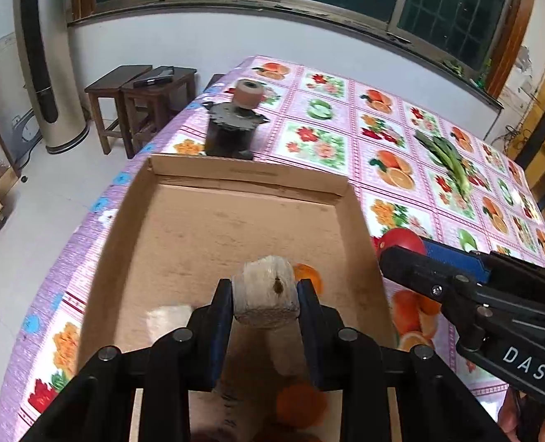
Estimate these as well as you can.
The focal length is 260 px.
**Question:** Find the distance between the point at (132, 29) and the camera. Use meters. Roughly is fine.
**Answer:** Maybe 1.02 m.

**Question:** If I'm looking through this camera, how far away is the cardboard box at (252, 182) (meters)? Roughly is fine.
**Answer:** The cardboard box at (252, 182) sits about 0.25 m away.

**Question:** Any idea how far the point at (272, 298) is from the cardboard box at (252, 182) (meters)? Roughly is fine.
**Answer:** The distance is about 0.17 m.

**Question:** For this photo, is the point at (272, 298) or the point at (178, 99) closer to the camera?
**Answer:** The point at (272, 298) is nearer.

**Question:** Depth check: is the point at (110, 307) in front of the point at (286, 51) from the camera's point of view? True or false?
**Answer:** true

